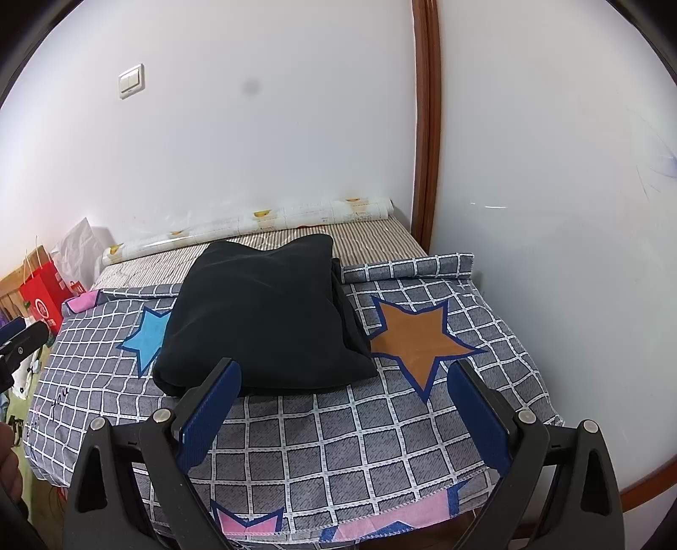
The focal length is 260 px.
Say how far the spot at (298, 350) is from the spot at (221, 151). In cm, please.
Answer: About 59.1 cm, straight-line.
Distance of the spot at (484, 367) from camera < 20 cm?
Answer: No
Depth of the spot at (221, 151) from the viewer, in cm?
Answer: Close to 57.2 cm.
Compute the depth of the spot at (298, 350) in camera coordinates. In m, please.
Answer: About 0.261 m from the camera.
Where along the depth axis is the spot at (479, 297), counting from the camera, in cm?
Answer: Estimated at 43.1 cm.
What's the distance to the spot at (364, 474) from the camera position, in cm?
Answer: I'd say 20.7 cm.
